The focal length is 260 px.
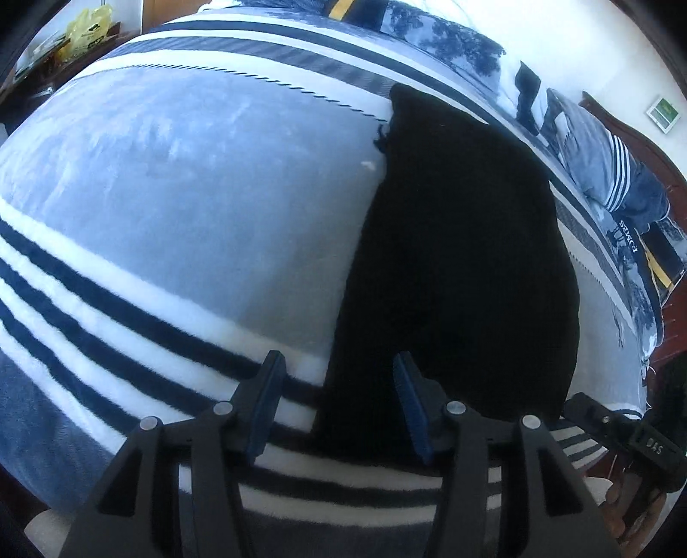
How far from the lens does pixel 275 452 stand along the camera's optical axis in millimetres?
99

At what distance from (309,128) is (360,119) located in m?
0.06

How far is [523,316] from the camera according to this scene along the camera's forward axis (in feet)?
0.52

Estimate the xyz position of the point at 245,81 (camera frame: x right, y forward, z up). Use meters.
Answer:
(-0.094, 0.194, 0.208)

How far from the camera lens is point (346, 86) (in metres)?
0.24

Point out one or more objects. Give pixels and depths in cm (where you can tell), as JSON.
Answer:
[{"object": "black garment", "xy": [454, 258], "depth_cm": 15.3}, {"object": "dark wooden headboard", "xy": [635, 133]}]

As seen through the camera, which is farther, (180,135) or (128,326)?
(180,135)

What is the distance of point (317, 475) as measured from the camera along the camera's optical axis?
100 mm

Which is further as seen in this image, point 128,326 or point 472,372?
point 472,372

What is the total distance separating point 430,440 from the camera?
64mm

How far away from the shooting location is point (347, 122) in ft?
0.67

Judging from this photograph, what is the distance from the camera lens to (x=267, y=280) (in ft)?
0.42

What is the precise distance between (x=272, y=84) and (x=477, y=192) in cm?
22.1

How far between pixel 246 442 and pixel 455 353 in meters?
0.12

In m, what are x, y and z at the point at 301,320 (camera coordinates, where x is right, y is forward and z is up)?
(-0.018, 0.126, -0.016)

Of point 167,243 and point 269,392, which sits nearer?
point 269,392

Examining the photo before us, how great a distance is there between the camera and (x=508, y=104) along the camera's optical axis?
1.790ft
